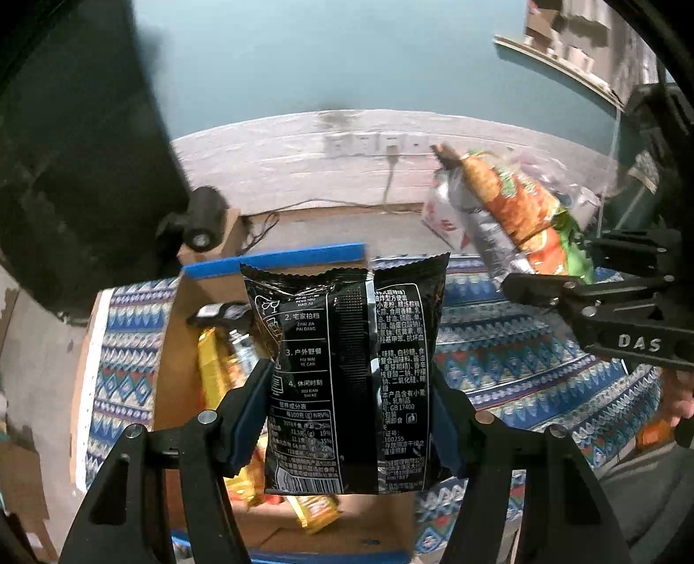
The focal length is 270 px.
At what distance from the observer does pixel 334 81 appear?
1.990ft

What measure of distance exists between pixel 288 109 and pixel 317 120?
3.65 inches

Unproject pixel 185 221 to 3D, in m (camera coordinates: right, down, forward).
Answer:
(-0.503, -0.194, 0.726)

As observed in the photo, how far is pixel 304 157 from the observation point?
2.661ft

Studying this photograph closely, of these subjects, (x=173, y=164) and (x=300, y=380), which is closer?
(x=300, y=380)

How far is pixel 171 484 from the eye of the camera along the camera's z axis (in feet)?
0.54

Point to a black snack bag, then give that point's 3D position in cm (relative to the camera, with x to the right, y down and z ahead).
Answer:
(346,366), at (0.0, 3.0, 9.4)

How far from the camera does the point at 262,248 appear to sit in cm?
93.1

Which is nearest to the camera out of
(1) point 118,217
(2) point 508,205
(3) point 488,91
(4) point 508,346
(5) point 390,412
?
(5) point 390,412

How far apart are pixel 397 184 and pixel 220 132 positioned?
634mm

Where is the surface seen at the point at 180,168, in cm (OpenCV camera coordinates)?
(-57.1, -39.8, 75.0)

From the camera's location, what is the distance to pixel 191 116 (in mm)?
615

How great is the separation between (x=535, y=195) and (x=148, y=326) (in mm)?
509

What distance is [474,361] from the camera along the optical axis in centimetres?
32.8

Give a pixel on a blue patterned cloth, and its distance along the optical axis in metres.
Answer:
(514, 349), 0.341 metres

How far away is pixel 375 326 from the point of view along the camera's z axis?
3.91 inches

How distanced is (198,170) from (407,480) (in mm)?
995

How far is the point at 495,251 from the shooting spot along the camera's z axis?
0.13 metres

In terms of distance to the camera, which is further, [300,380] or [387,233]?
[387,233]
